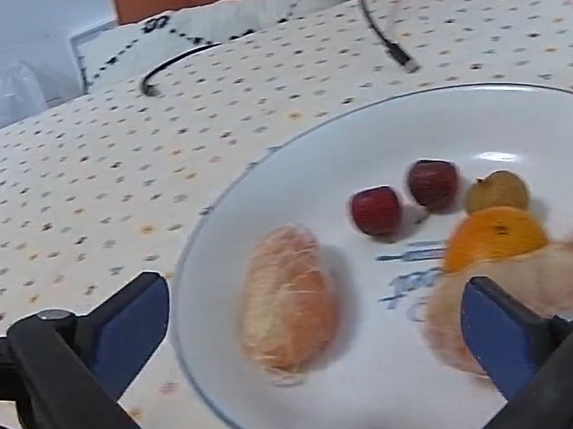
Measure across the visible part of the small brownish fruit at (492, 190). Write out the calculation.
Actual size ≈ 2.7 cm
Opposite edges: (466, 193), (529, 188)
Apparent size = sqrt((529 - 466)^2 + (193 - 188)^2) = 63 px
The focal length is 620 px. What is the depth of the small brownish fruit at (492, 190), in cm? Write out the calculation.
Distance = focal length * actual size / apparent size = 620 * 2.7 / 63 = 26.6 cm
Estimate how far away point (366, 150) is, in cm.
31.1
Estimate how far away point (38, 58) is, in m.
1.810
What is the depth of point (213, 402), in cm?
18.5
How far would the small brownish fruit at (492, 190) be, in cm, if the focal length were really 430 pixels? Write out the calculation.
Distance = focal length * actual size / apparent size = 430 * 2.7 / 63 = 18.4 cm
